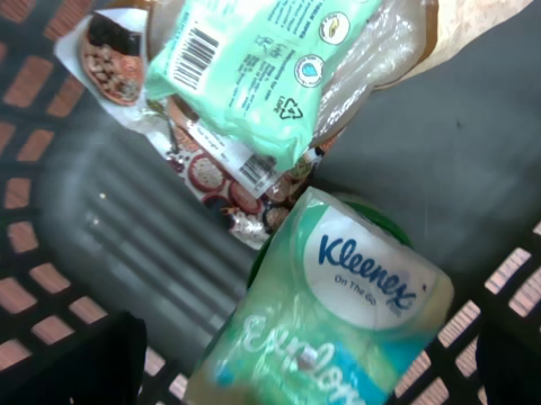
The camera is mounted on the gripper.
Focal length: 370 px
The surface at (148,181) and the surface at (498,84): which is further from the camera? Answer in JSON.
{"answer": "surface at (148,181)"}
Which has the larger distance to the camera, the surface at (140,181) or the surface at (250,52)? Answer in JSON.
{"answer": "surface at (140,181)"}
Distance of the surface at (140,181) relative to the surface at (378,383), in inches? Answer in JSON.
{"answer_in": 7.0}
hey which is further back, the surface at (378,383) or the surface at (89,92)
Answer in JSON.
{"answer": "surface at (89,92)"}
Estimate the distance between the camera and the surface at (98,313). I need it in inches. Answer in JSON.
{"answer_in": 8.4}
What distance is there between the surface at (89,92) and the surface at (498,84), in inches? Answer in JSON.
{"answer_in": 8.6}
